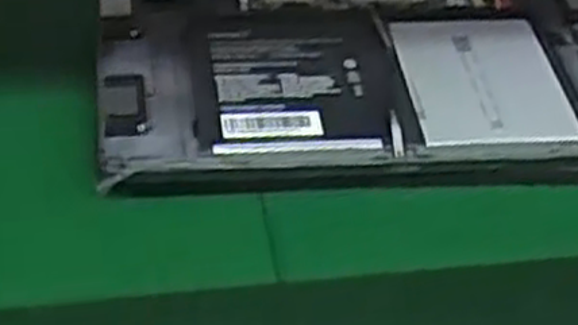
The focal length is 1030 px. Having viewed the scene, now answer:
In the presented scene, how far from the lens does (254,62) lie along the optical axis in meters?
0.476

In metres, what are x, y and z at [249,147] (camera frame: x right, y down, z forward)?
(-0.017, -0.006, 0.437)

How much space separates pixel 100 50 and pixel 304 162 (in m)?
0.112

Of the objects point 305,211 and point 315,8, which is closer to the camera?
point 305,211

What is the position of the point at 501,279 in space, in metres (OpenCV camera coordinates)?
(0.085, 0.047, 0.414)

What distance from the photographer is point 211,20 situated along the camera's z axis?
19.48 inches

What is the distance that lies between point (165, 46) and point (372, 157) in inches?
4.43

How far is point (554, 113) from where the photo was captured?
18.49 inches

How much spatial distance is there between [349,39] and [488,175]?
96 mm

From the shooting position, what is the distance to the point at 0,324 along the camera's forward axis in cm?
34.9

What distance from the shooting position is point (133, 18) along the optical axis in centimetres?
48.9

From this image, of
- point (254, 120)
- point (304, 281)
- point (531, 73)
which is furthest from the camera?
point (531, 73)

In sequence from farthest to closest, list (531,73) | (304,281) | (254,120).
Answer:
(531,73), (254,120), (304,281)

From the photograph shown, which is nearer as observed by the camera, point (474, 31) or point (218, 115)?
point (218, 115)

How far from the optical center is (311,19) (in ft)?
1.650

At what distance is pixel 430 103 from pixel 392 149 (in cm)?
3.7

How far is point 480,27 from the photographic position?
51.1 centimetres

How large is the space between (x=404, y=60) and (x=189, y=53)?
0.101m

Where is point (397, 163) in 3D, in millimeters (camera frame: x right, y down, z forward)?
(46, 1, 441)

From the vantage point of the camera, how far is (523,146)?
454 mm

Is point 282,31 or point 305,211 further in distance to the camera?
point 282,31

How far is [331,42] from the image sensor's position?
19.31 inches

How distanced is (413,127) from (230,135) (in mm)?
81
